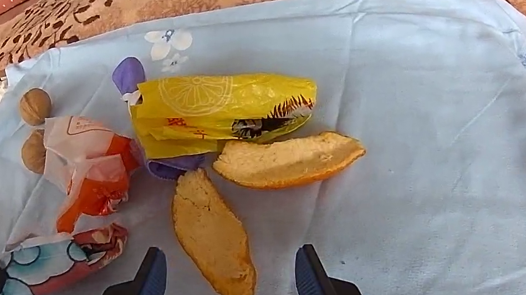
| longest side of the yellow bag at (184, 114) (mm) | 92 |
| the yellow bag at (184, 114) breadth (mm) | 31 |
| real distance the yellow bag at (184, 114) to the cloth at (458, 222) (mm) | 134 |
| sensor-to-yellow bag at (184, 114) distance (mm) | 154 |
